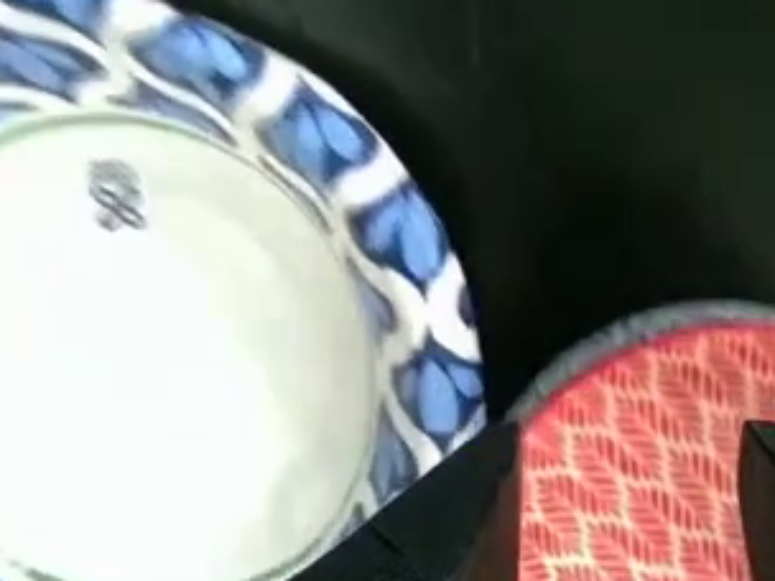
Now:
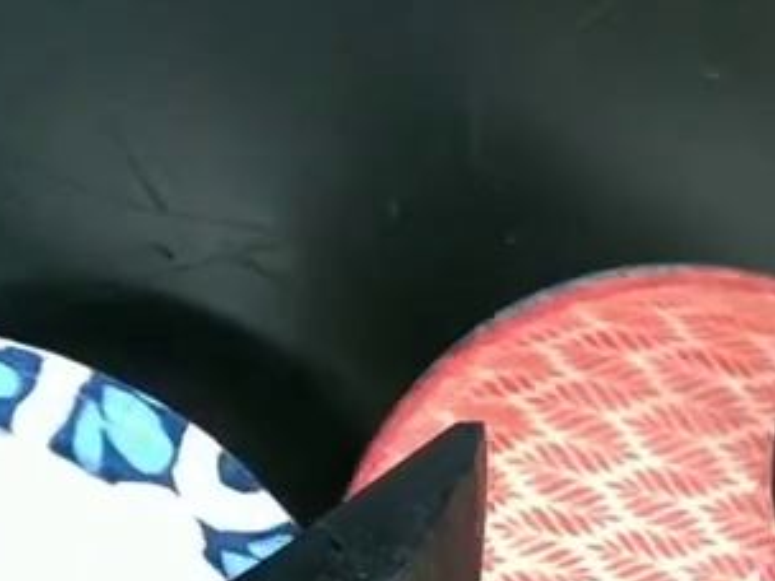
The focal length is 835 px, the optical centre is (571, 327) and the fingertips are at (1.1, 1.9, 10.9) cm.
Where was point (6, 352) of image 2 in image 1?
[357, 123]
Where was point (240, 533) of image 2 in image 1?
[451, 354]
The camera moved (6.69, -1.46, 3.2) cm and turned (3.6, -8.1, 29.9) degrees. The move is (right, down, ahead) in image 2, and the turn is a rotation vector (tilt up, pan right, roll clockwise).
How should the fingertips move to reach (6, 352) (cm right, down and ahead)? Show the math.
Same point in image 1: (357, 123)
Lens distortion: small
With the camera's turn undone = (357, 123) rotated by (-3.6, 8.1, -29.9) degrees = (419, 280)
Parallax in x = 419 - 6 = 413 px
Pixels from centre = 419 - 571 = -152 px
Depth = (focal length · move right - pixels from centre · move ahead) / parallax = (835 · 6.69 - (-152) · 3.2) / 413 = (5586.15 - (-486.4)) / 413 = 6072.55 / 413 = 14.7 cm
Right of the camera ≈ -10.1 cm
Down from the camera ≈ 0.4 cm
Offset = (right, down, depth) - fingertips = (-10.1, 0.4, 14.7) - (1.1, 1.9, 10.9) = (-11.2, -1.5, 3.8) cm
Between the fingers? no
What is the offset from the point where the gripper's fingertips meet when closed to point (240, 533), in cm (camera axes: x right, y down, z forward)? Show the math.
Same point in image 1: (451, 354)
Lens distortion: small
With the camera's turn undone = (451, 354) rotated by (-3.6, 8.1, -29.9) degrees = (607, 430)
Parallax in x = 607 - 240 = 367 px
Pixels from centre = 607 - 571 = 36 px
Depth = (focal length · move right - pixels from centre · move ahead) / parallax = (835 · 6.69 - 36 · 3.2) / 367 = (5586.15 - 115.2) / 367 = 5470.95 / 367 = 14.9 cm
Right of the camera = (x - centre x) · depth / focal length = (240 - 571) · 14.9 / 835 = -5.9 cm
Down from the camera = (y - centre y) · depth / focal length = (533 - 327) · 14.9 / 835 = 3.7 cm
Offset = (right, down, depth) - fingertips = (-5.9, 3.7, 14.9) - (1.1, 1.9, 10.9) = (-7.0, 1.8, 4.0) cm
Between the fingers? no
